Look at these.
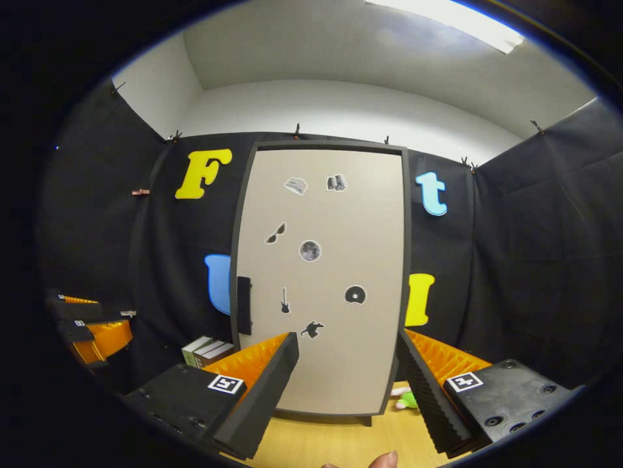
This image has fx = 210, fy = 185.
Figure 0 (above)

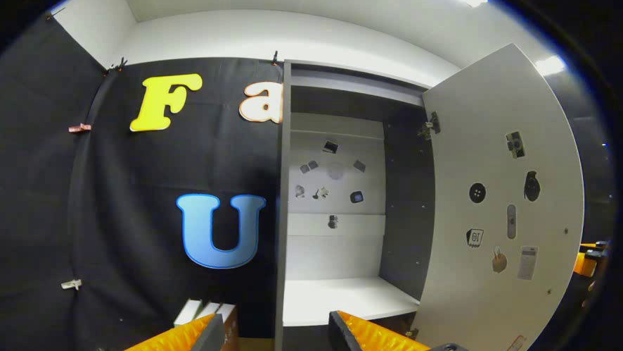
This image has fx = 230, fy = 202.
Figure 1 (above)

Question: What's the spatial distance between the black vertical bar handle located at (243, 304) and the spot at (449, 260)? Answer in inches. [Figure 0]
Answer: 38.8 inches

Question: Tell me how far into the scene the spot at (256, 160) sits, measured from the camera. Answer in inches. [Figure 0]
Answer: 19.1 inches

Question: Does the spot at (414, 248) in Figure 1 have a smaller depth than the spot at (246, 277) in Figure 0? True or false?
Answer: False

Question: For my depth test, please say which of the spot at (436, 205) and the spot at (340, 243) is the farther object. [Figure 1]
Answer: The spot at (340, 243)

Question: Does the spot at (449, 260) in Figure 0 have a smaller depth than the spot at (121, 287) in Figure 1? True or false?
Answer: False

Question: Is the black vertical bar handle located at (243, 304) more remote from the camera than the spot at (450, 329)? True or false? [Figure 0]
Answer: False

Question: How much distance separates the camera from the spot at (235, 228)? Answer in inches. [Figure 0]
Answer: 17.9 inches

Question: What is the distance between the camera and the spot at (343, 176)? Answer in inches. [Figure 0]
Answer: 17.8 inches

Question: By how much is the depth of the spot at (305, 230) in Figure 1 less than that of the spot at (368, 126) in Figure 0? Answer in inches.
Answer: 18.9 inches

